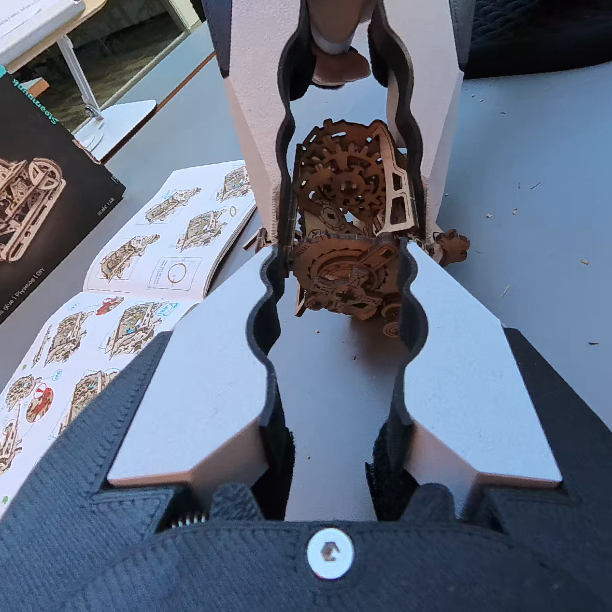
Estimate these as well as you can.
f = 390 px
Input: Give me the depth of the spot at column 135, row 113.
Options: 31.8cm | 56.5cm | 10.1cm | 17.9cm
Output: 56.5cm
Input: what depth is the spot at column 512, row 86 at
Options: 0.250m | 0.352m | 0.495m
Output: 0.250m
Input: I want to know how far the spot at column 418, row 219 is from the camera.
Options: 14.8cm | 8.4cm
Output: 14.8cm
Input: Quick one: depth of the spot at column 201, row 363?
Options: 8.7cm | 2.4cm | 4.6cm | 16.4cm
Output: 8.7cm
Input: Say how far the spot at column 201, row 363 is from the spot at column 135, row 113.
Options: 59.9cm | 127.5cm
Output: 59.9cm
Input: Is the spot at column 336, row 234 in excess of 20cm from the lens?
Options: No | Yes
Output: No
